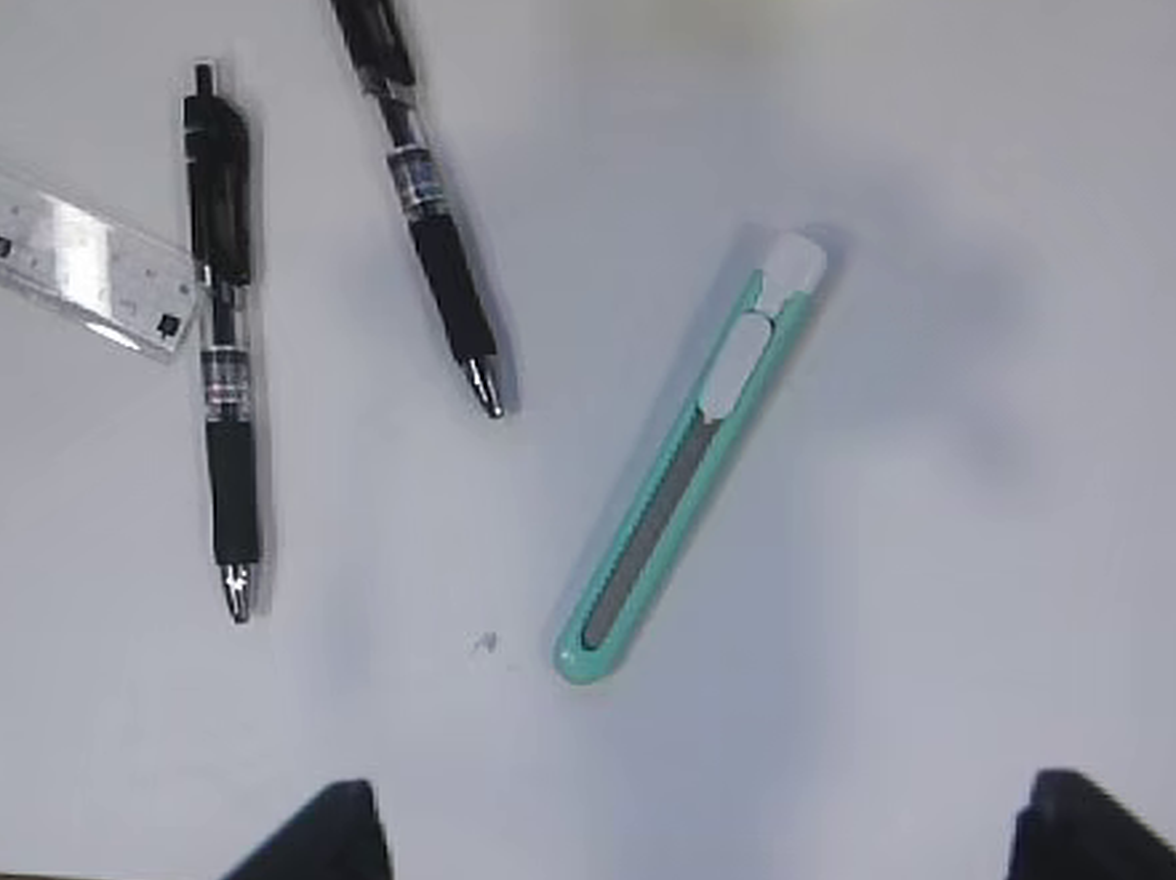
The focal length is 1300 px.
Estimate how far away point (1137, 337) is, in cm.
32.5
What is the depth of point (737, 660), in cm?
34.2
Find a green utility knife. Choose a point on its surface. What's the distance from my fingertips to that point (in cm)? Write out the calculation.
Where the fingertips would meet: pixel (691, 813), depth ≈ 12.1 cm
Green utility knife: pixel (772, 310), depth ≈ 32.6 cm
Forward = object depth - fingertip depth = 32.6 - 12.1 = 20.5 cm
Right of the fingertips ≈ 1.8 cm
Down from the fingertips ≈ -8.2 cm
Total distance = sqrt(forward^2 + right^2 + down^2) = sqrt(20.5^2 + 1.8^2 + (-8.2)^2) = 22.2 cm
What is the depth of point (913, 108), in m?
0.331
